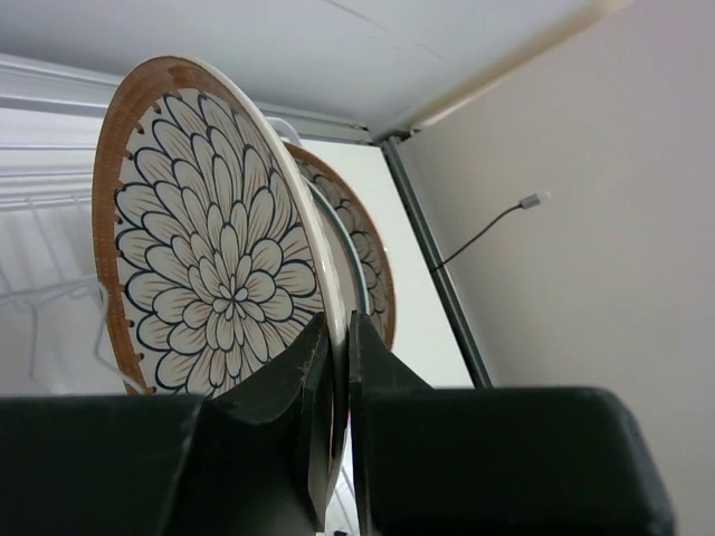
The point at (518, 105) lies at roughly 33in from the camera.
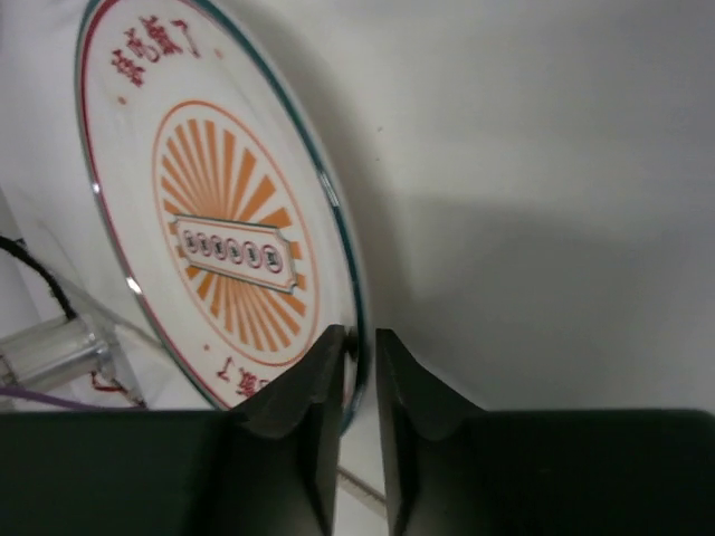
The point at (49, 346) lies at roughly 16in from the camera.
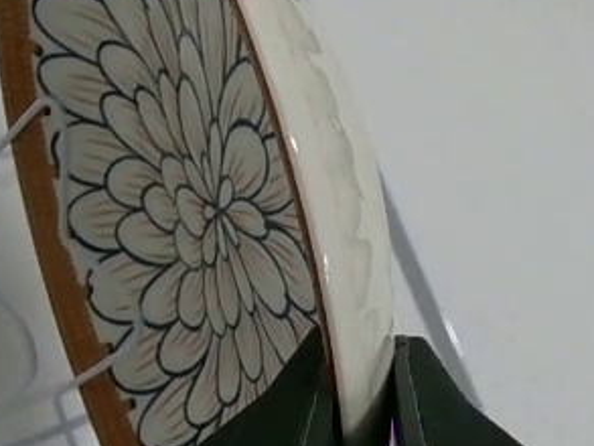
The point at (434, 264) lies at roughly 16in from the camera.
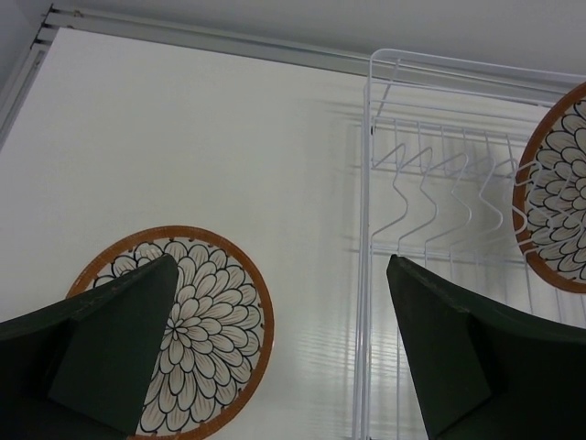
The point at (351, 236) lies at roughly 17in from the camera.
